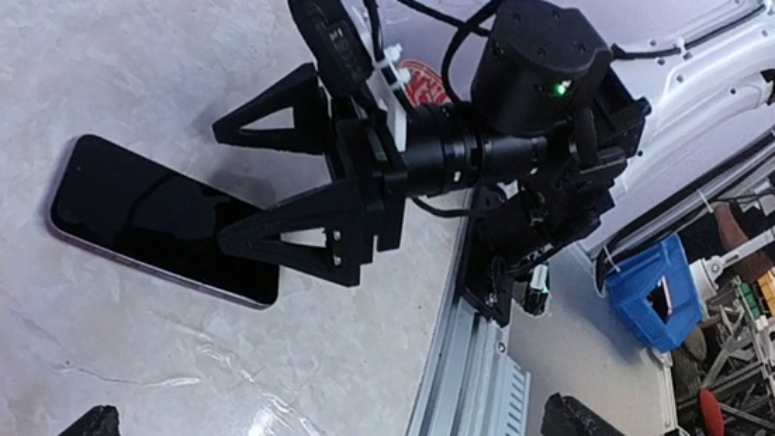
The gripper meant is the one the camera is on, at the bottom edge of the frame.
The phone near 120,206 lies roughly 21.5 centimeters from the fingertips.
